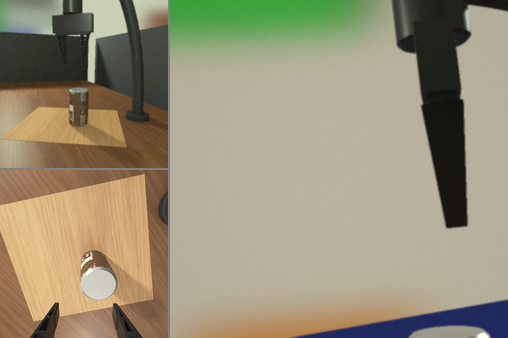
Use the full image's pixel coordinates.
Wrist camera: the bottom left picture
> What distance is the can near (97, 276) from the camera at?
~0.236 m
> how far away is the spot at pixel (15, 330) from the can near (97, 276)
~0.348 m
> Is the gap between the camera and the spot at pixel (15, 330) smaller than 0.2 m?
No
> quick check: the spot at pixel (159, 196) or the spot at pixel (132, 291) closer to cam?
The spot at pixel (159, 196)
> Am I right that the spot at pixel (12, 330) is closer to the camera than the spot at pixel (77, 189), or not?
No
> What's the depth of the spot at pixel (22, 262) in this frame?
~0.355 m
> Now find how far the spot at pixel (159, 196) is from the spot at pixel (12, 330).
~0.539 m
